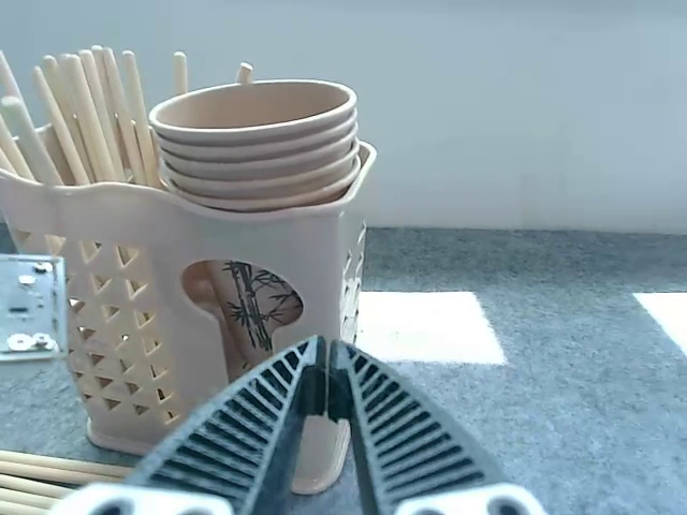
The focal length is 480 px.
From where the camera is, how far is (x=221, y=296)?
192 millimetres

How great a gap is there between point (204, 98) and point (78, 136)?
0.069 m

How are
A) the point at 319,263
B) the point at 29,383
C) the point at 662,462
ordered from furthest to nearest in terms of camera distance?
the point at 29,383, the point at 662,462, the point at 319,263

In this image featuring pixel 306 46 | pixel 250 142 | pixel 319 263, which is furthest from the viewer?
pixel 306 46

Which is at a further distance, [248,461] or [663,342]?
[663,342]

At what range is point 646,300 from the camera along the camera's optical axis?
1.330 feet

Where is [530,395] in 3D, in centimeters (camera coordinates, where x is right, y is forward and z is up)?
(11.1, 30.7, -8.7)

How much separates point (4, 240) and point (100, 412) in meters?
0.284

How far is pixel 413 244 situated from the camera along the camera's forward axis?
1.543 ft

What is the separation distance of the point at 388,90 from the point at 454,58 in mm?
61

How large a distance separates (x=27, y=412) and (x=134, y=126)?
0.585ft

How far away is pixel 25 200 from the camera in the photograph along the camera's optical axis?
180 millimetres

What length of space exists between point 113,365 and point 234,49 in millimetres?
281

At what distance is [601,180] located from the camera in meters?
0.482

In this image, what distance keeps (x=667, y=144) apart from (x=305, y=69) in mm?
349

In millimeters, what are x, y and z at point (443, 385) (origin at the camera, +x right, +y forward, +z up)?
(56, 311, -82)

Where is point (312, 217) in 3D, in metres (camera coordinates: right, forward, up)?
(-0.014, 0.159, 0.014)

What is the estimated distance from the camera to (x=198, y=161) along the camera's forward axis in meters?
0.156

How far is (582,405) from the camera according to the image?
0.994ft

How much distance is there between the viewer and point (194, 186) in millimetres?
162

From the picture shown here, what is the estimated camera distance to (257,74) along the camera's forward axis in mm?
411

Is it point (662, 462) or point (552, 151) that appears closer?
point (662, 462)

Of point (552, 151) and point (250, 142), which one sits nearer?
point (250, 142)
